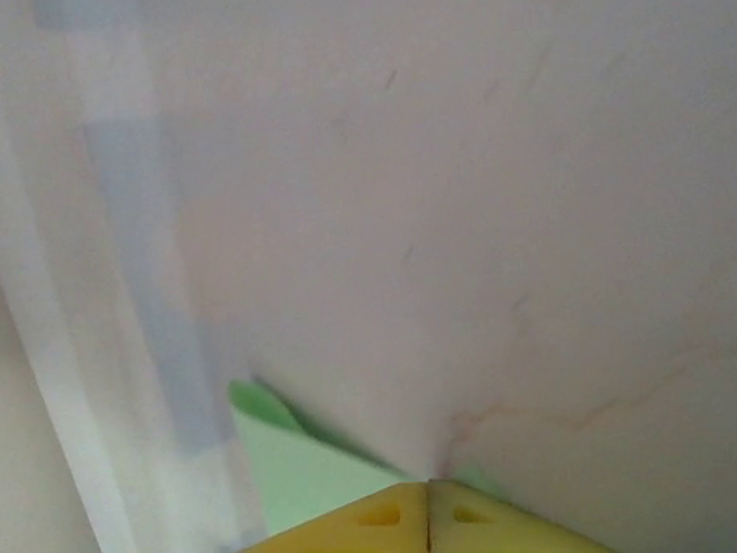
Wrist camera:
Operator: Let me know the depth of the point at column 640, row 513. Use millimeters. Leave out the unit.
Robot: 62
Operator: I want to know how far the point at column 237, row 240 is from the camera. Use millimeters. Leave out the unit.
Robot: 128
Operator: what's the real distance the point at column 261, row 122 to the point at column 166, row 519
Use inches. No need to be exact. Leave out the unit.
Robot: 10
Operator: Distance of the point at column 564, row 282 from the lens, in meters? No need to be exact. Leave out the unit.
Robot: 0.06
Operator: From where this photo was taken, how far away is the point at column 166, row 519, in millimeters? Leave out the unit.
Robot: 298
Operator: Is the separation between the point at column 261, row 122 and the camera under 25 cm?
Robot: yes
